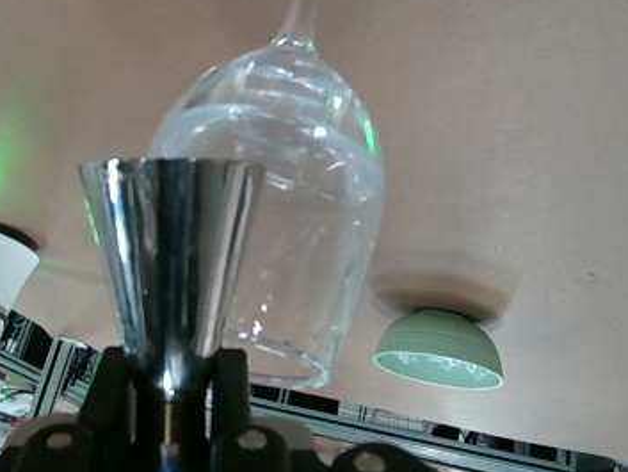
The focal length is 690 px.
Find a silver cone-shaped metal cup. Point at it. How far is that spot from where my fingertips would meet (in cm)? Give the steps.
Where the fingertips would meet: pixel (172, 414), depth: about 16.4 cm
Silver cone-shaped metal cup: pixel (168, 218), depth: about 13.3 cm
Ahead = object depth - fingertip depth = 13.3 - 16.4 = -3.1 cm
Right of the fingertips: about 0.1 cm
Down from the fingertips: about -5.0 cm
Distance = sqrt(ahead^2 + right^2 + down^2) = sqrt((-3.1)^2 + 0.1^2 + (-5.0)^2) = 5.9 cm
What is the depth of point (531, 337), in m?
0.738
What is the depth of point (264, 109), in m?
0.204
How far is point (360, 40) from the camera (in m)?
0.369
